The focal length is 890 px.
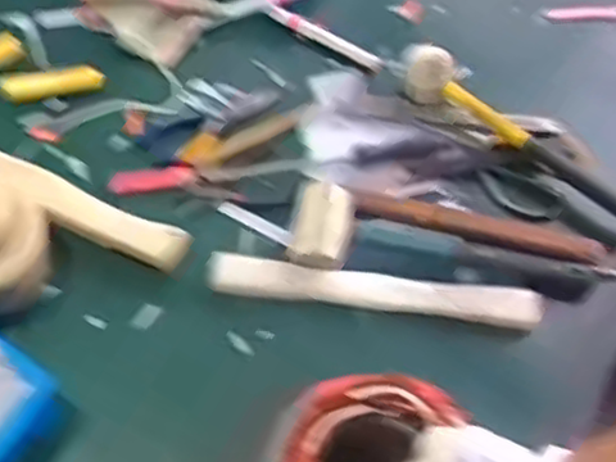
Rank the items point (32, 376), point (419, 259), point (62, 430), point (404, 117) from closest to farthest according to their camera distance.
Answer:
point (32, 376) < point (62, 430) < point (419, 259) < point (404, 117)

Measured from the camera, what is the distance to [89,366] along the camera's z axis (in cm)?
80.2

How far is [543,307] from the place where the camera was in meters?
0.856

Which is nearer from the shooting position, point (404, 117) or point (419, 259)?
point (419, 259)

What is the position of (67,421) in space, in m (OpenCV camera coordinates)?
(-0.213, 0.169, 0.777)

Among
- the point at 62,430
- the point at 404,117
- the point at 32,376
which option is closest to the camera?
the point at 32,376

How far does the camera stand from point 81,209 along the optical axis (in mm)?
840

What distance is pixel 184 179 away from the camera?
88.9 cm

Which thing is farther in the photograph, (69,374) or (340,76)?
(340,76)

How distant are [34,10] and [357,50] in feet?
1.236

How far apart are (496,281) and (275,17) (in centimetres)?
40.3

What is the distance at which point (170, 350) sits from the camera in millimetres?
815

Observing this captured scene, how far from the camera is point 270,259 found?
843mm

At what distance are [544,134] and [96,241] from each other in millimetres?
485

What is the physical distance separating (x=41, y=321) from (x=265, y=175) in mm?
265

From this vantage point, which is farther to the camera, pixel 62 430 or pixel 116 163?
pixel 116 163

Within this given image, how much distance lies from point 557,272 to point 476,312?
0.312ft

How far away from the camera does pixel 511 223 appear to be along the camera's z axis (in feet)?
2.952

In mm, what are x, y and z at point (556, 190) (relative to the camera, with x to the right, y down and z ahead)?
(258, -42, 943)

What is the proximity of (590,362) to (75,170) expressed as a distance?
1.772ft

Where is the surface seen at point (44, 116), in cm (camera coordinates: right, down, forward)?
(-28.1, -12.3, 93.1)

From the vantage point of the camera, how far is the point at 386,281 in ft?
2.796

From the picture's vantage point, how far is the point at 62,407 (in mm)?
761
